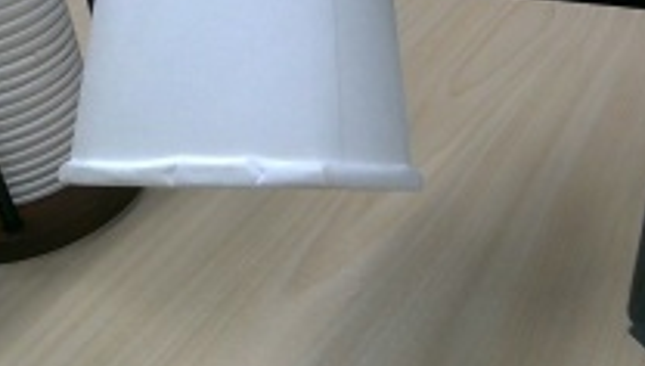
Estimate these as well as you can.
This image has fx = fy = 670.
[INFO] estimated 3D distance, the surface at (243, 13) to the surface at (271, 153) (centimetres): 2.5
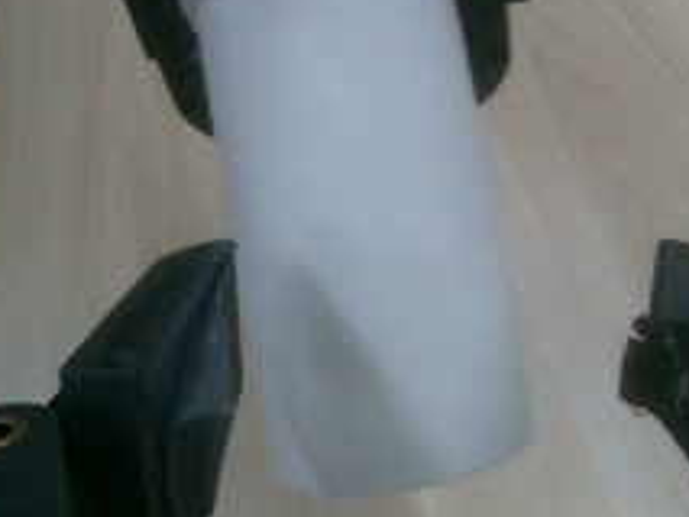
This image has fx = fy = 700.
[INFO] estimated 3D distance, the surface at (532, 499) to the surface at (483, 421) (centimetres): 10.1
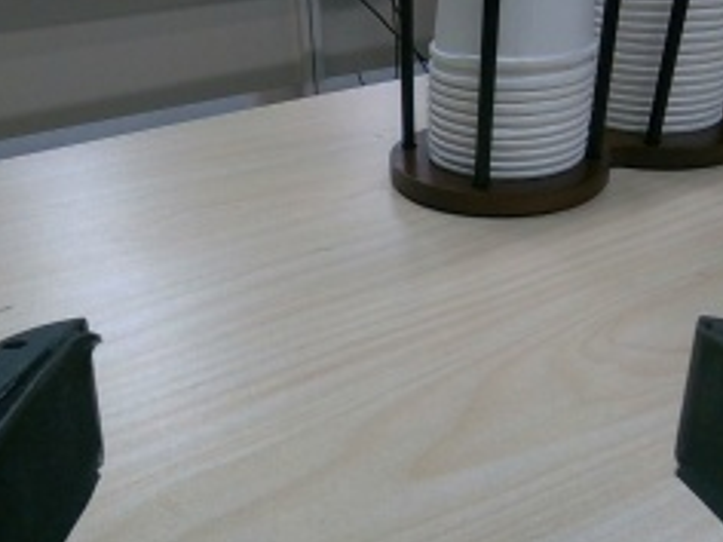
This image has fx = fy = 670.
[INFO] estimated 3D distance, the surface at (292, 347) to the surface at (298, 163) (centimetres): 17.3
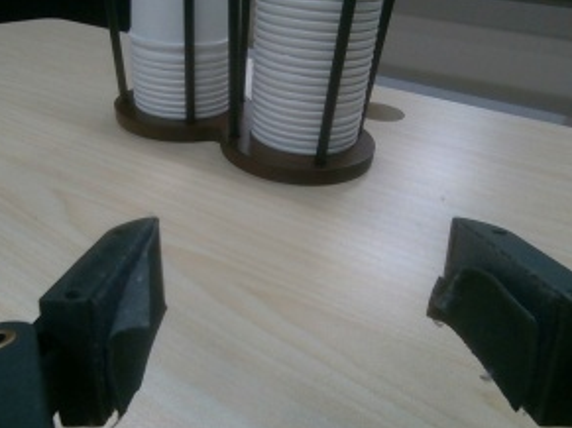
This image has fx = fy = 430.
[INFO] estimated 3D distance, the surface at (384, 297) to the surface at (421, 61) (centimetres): 140.0
